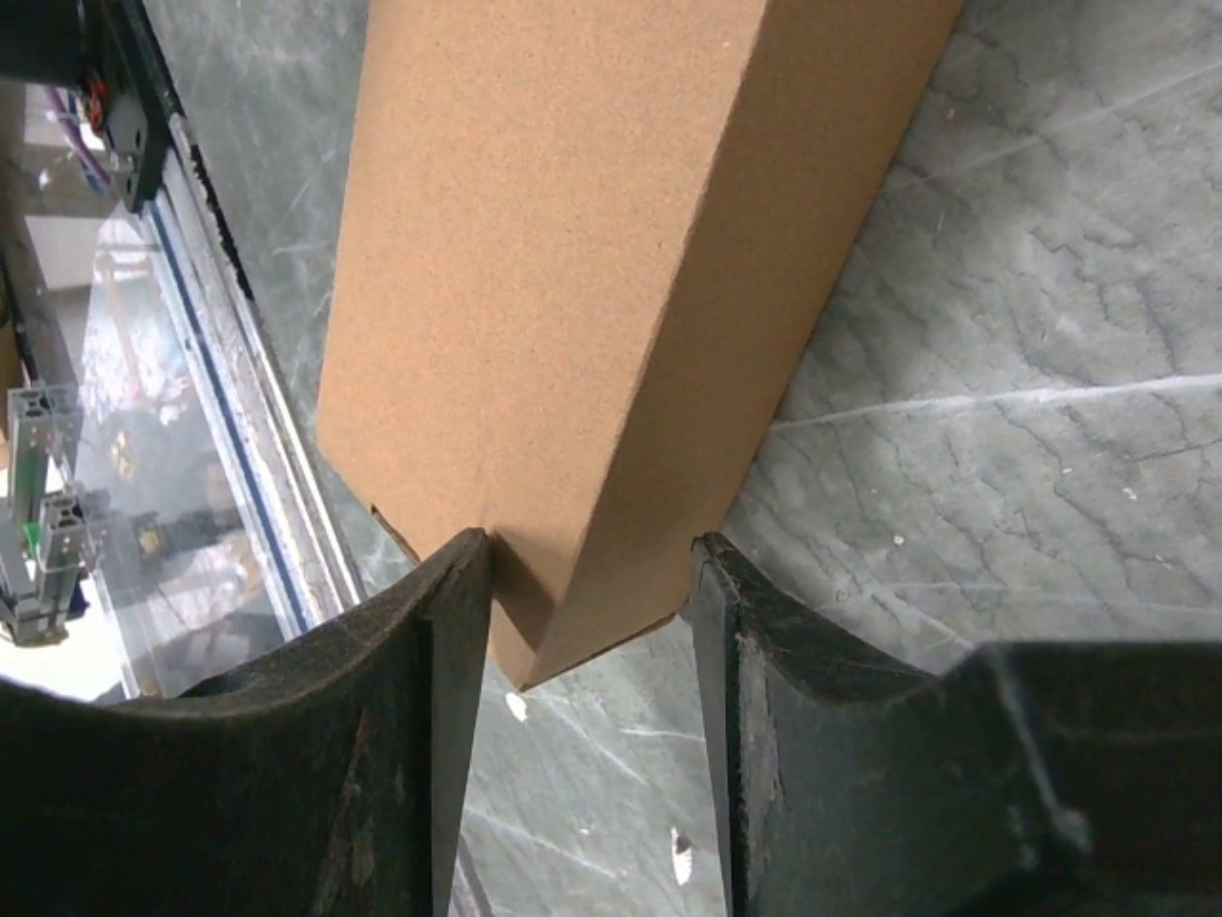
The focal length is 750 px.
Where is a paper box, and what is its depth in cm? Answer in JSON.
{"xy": [611, 249], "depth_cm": 11.0}
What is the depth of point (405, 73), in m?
0.139
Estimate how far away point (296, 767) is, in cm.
5.8
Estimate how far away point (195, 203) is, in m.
0.364
